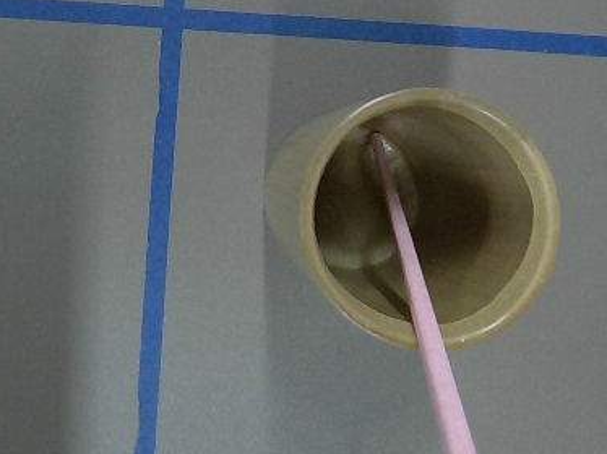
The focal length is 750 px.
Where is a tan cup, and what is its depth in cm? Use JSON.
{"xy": [474, 179], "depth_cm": 28.2}
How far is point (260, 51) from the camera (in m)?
0.359
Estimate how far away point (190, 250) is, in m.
0.358
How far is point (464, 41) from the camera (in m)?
0.363
